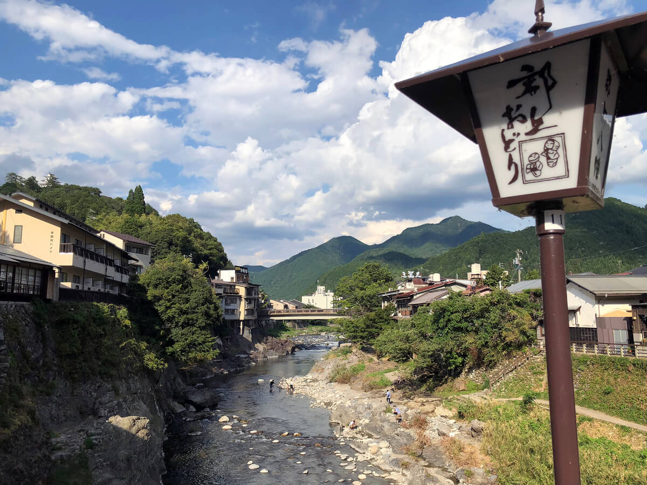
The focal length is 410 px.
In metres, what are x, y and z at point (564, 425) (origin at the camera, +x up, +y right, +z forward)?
(-1.68, 2.21, 3.74)

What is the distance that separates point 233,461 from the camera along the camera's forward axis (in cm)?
2591

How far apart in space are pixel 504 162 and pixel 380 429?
95.3ft

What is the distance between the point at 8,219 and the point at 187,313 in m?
17.4

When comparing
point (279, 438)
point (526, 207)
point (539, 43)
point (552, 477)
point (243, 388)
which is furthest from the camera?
point (243, 388)

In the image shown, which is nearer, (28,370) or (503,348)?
(28,370)

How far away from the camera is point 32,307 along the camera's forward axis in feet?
71.7

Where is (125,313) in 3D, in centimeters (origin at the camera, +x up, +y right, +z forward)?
(-571, -1579, 3262)

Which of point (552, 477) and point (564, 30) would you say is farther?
point (552, 477)

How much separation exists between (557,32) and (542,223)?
181cm

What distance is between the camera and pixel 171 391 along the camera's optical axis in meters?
39.1

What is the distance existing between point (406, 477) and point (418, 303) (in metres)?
28.2

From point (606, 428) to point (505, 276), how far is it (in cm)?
2920

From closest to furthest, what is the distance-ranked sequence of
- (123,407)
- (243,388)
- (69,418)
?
1. (69,418)
2. (123,407)
3. (243,388)

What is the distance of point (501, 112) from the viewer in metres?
4.41

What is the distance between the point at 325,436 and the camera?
100ft

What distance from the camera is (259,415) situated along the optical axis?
36219 millimetres

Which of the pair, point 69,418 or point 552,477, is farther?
point 69,418

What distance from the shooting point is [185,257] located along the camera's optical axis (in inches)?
2773

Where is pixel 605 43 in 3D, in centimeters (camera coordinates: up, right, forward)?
(185, 262, 379)

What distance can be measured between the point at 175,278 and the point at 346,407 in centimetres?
2166

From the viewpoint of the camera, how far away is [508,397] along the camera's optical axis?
94.2ft

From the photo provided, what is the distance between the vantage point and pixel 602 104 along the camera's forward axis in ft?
13.5
